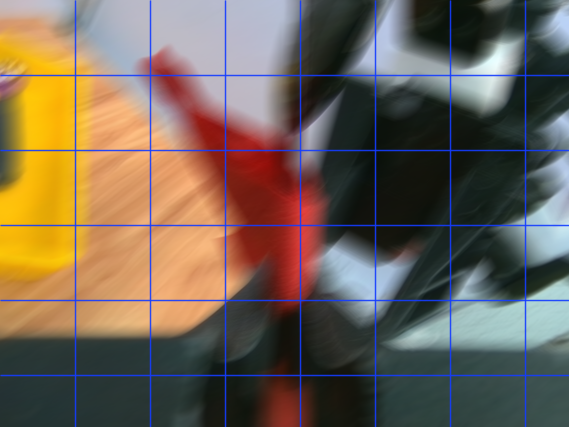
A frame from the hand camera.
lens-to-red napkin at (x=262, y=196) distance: 111 mm.
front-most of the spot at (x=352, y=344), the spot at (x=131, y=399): The spot at (x=131, y=399).
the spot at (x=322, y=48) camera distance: 131 mm.
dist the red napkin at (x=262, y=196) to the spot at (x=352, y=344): 54 mm.
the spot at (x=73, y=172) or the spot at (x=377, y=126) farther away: The spot at (x=73, y=172).
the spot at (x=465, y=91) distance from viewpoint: 188 mm.
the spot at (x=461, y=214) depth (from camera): 172 mm.
